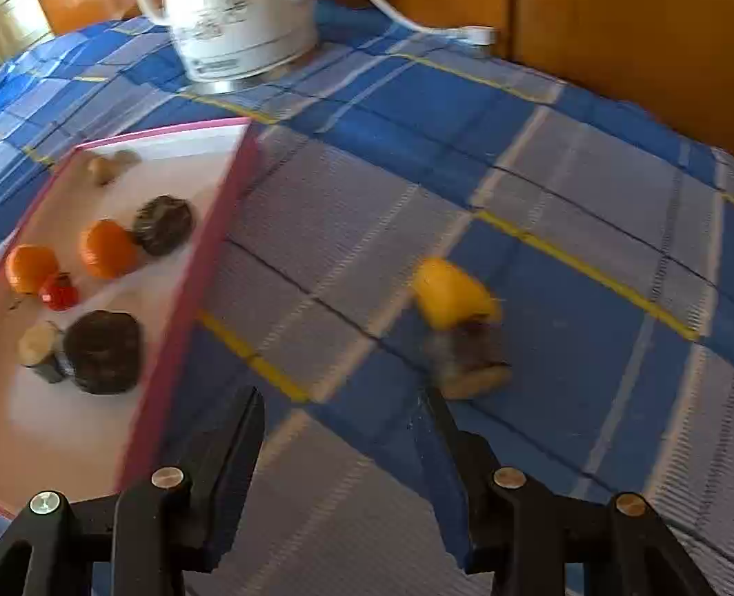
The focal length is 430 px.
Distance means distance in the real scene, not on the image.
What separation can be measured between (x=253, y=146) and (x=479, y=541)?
0.295 meters

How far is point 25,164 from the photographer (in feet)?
1.170

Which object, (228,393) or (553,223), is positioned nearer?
(228,393)

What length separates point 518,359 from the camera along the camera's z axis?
209 mm

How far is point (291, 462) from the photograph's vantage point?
0.186 m

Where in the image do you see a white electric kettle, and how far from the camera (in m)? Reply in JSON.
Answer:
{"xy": [236, 8], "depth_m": 0.304}

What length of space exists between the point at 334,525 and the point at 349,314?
0.110 meters

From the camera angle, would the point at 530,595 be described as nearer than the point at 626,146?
Yes

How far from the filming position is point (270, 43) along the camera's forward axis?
34.6 cm

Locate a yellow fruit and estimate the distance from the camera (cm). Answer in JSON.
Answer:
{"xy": [449, 291], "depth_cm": 20.3}

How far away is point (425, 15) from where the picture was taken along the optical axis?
40.3 centimetres

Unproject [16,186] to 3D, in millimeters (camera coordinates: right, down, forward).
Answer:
(-357, -112, 314)

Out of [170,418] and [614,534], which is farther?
[170,418]

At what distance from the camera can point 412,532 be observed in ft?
0.545

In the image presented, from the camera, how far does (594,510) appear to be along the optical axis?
72mm

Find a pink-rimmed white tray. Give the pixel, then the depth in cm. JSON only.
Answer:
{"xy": [208, 243], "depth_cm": 23.5}

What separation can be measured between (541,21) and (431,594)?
1.536 feet

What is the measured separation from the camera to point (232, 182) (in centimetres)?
26.4

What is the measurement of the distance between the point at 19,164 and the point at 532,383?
0.552 metres

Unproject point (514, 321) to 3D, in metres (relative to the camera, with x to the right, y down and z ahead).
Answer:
(0.080, 0.013, 0.220)
